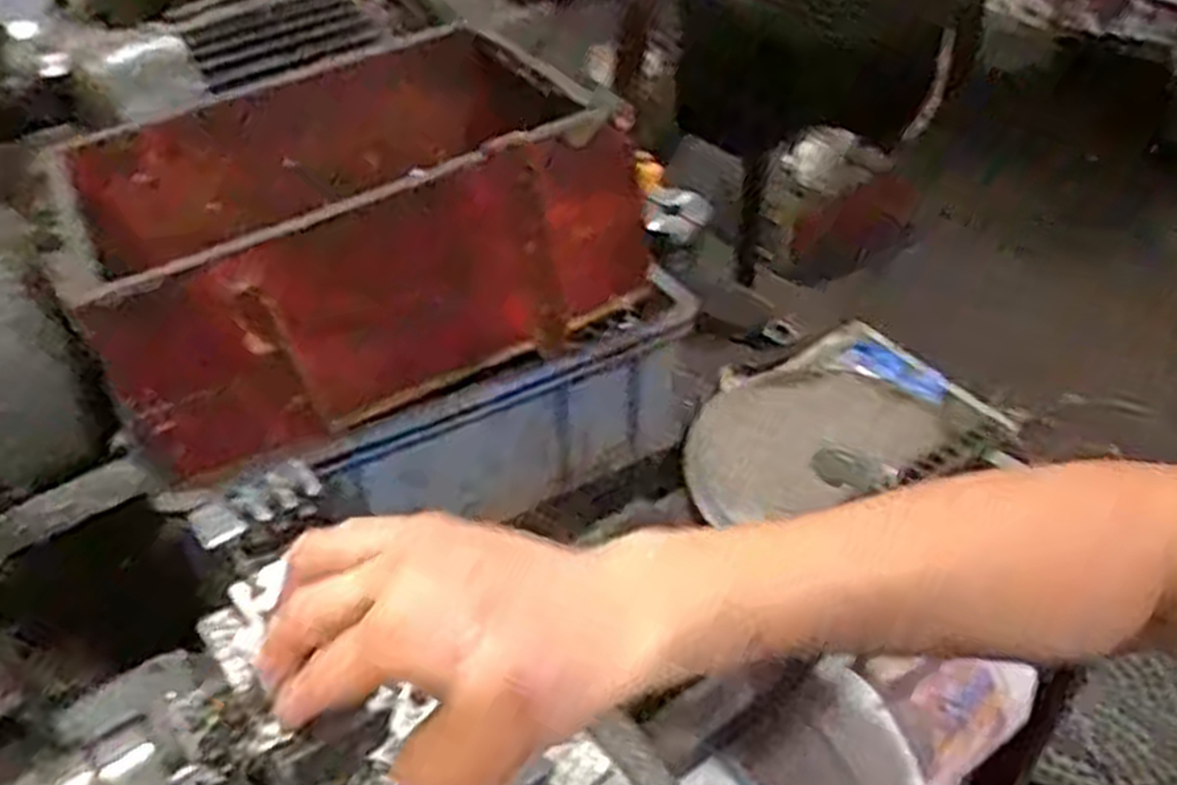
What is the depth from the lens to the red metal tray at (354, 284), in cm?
73.1
